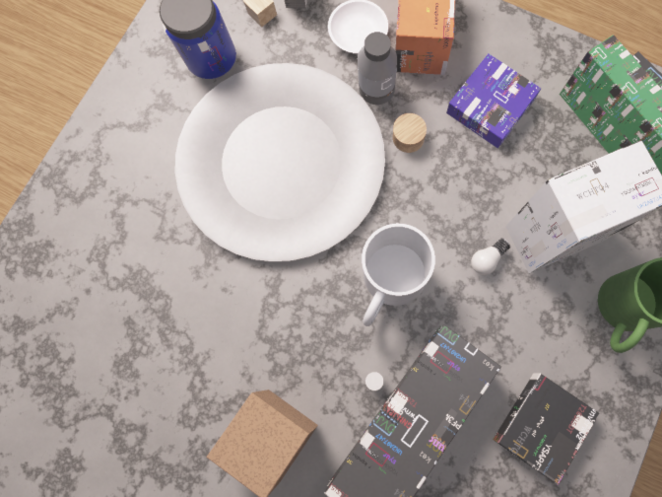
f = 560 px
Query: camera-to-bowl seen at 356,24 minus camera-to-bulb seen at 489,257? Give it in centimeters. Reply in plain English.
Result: It's 10.6 cm deeper.
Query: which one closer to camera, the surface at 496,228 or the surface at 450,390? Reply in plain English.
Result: The surface at 450,390 is closer to the camera.
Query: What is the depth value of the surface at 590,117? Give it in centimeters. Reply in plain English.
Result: That's 67.1 cm.
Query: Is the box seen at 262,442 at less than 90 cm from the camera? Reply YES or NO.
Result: YES.
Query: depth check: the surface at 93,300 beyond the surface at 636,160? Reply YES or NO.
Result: YES.
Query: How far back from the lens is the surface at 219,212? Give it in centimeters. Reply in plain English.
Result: It's roughly 69.0 cm from the lens.
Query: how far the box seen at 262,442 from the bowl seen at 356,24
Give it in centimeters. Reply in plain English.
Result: About 53.0 cm apart.
